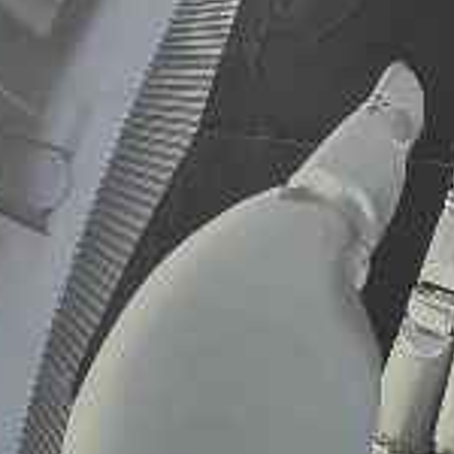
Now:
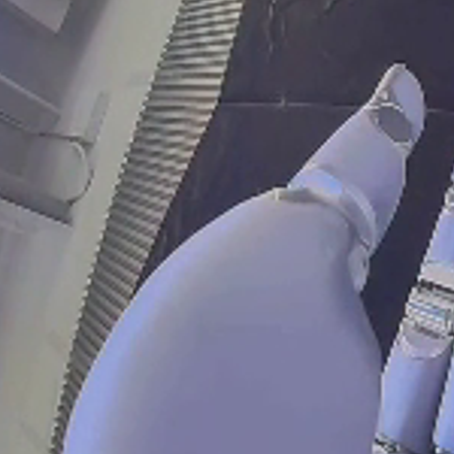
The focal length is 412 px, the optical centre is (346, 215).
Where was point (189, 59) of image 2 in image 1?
[173, 80]
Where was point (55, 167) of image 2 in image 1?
[35, 174]
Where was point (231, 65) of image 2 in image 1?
[214, 90]
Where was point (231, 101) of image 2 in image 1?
[212, 127]
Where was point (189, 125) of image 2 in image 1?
[169, 147]
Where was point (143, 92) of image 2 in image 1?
[126, 108]
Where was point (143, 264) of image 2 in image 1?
[116, 283]
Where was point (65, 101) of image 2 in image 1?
[48, 108]
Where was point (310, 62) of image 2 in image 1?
[290, 98]
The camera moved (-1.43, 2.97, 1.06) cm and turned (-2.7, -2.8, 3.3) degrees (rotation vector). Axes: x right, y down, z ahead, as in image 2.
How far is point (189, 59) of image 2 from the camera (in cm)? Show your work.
Match in image 1: (173, 80)
Lens distortion: too large to triangulate
Depth by eye: about 131.8 cm
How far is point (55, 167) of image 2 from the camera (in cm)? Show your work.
Match in image 1: (35, 174)
Lens distortion: too large to triangulate
Depth by eye: about 160.3 cm
